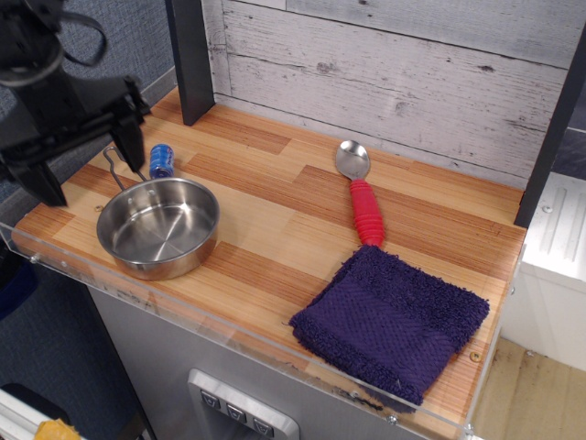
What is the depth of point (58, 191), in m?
0.365
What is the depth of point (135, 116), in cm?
35.5
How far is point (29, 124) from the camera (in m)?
0.323
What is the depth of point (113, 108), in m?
0.341
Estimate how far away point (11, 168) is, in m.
0.326
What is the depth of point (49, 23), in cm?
27.4
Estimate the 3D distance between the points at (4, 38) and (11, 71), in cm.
2.1
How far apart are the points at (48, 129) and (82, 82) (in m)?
0.039
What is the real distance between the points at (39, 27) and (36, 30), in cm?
0.2
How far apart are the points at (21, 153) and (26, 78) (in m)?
0.065
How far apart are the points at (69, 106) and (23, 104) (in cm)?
2.5
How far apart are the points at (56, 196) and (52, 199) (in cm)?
0.3
